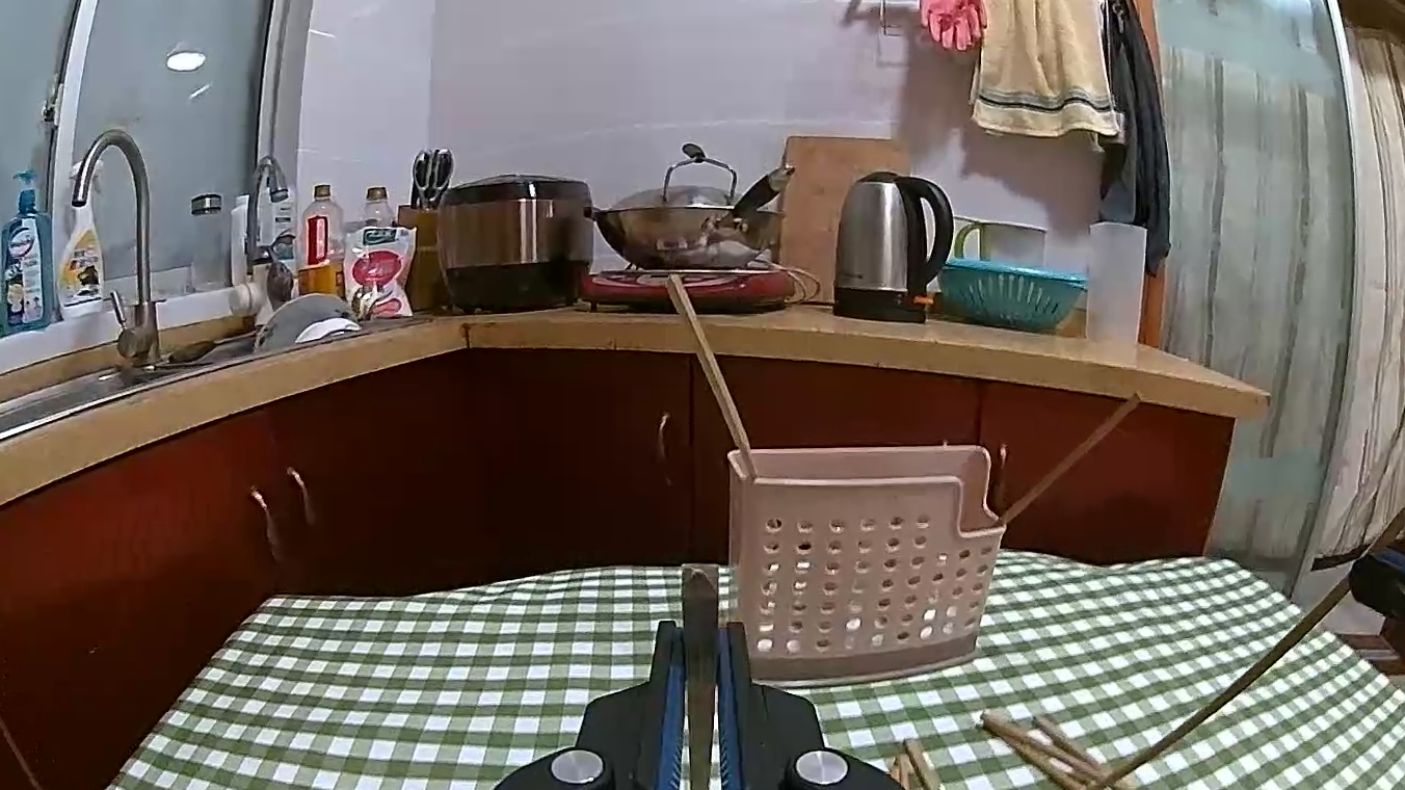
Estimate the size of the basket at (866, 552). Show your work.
True size ≈ 15.5 cm
Opposite edges: (865, 448), (872, 677)
Apparent size = √((872 − 865)² + (677 − 448)²) = 229 px
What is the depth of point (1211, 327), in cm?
121.3
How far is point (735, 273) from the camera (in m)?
0.927
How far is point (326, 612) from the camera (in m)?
0.460
